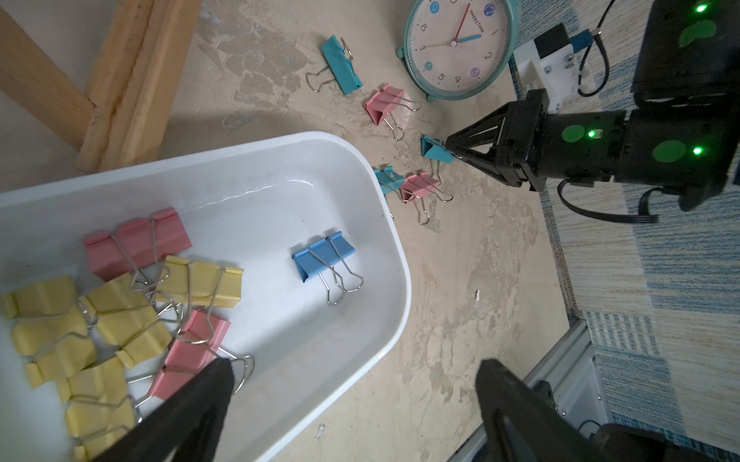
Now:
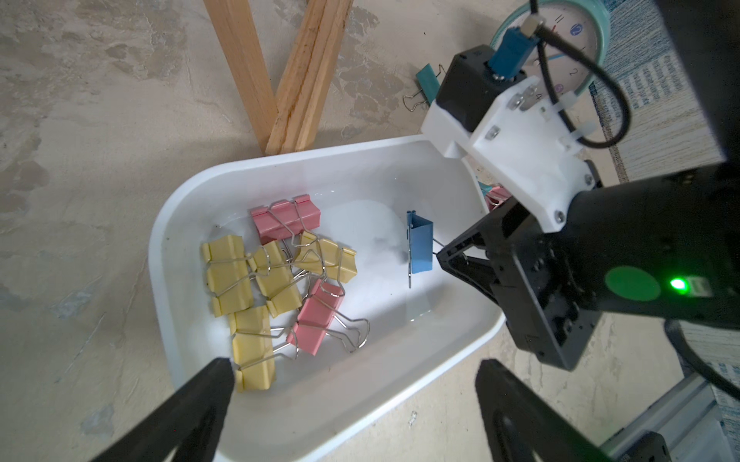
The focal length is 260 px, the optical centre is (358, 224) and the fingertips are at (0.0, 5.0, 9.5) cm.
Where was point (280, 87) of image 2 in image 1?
[94, 70]
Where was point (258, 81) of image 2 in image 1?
[26, 69]
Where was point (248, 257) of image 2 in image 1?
[81, 302]
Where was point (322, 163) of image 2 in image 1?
[184, 173]
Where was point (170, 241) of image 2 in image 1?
out of view
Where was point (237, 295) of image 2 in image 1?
[59, 359]
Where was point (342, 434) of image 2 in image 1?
out of view
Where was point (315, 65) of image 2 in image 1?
[152, 38]
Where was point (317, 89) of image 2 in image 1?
[153, 74]
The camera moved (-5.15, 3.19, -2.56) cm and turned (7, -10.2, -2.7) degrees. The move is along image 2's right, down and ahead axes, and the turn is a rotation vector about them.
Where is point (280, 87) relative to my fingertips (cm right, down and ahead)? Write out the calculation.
Same point in image 1: (94, 70)
Lens distortion: small
Without the rotation = (94, 70) rotated by (-7, 10.2, 2.7) degrees = (191, 119)
Disparity in x = 191 - 280 = -89 px
Pixels from centre = 191 - 358 = -167 px
Depth = (focal length * move right - pixels from centre * move ahead) / disparity = (260 * (-5.15) - (-167) * (-2.56)) / (-89) = (-1339 - 427.52) / (-89) = -1766.52 / (-89) = 19.8 cm
Right of the camera: about -6.0 cm
Down from the camera: about -9.8 cm
Offset = (right, down, depth) - fingertips = (-6.0, -9.8, 19.8) - (0.0, 5.0, 9.5) = (-6.0, -14.8, 10.3) cm
If I closed now, would that point be between the fingertips? no
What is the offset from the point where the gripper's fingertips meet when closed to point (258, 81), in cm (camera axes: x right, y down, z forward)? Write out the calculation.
Same point in image 1: (26, 69)
Lens distortion: small
Without the rotation = (26, 69) rotated by (-7, 10.2, 2.7) degrees = (145, 120)
Disparity in x = 145 - 258 = -113 px
Pixels from centre = 145 - 358 = -213 px
Depth = (focal length * move right - pixels from centre * move ahead) / disparity = (260 * (-5.15) - (-213) * (-2.56)) / (-113) = (-1339 - 545.28) / (-113) = -1884.28 / (-113) = 16.7 cm
Right of the camera: about -6.4 cm
Down from the camera: about -8.7 cm
Offset = (right, down, depth) - fingertips = (-6.4, -8.7, 16.7) - (0.0, 5.0, 9.5) = (-6.4, -13.7, 7.2) cm
If I closed now, would that point be between the fingertips? no
